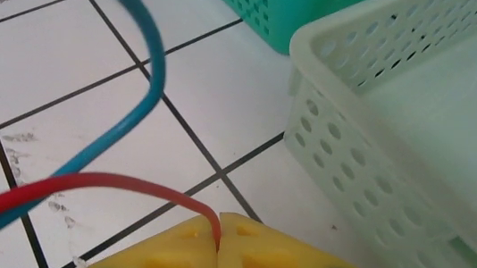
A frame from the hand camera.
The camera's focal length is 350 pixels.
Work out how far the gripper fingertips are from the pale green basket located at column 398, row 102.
187 mm
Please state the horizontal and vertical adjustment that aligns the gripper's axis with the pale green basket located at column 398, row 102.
121 mm right / 29 mm down
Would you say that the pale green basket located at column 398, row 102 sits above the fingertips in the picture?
yes
